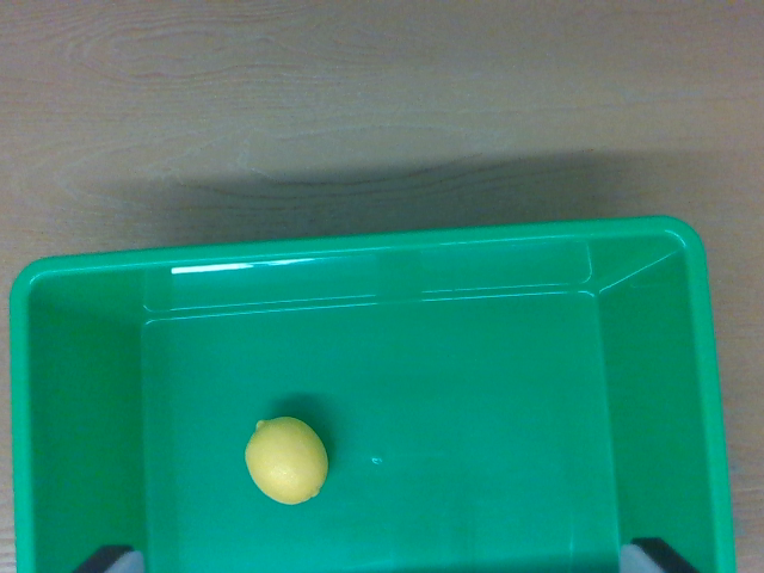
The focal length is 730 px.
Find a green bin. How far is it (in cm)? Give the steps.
Pixel: (358, 245)
Endpoints: (13, 410), (720, 394)
Apparent span = √((720 − 13)² + (410 − 394)²) = 707 px
Real span ≈ 40.1 cm
Distance from the camera = focal length × real span / apparent span = 730 × 40.1 / 707 = 41.4 cm
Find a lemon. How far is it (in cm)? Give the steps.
Pixel: (287, 461)
Endpoints: (248, 441), (325, 479)
Apparent span = √((325 − 248)² + (479 − 441)²) = 86 px
Real span ≈ 5.9 cm
Distance from the camera = focal length × real span / apparent span = 730 × 5.9 / 86 = 50.1 cm
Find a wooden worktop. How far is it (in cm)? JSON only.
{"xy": [382, 96], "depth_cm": 56.2}
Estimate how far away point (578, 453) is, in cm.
53.3
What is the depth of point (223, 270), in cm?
45.1
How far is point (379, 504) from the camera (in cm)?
53.6
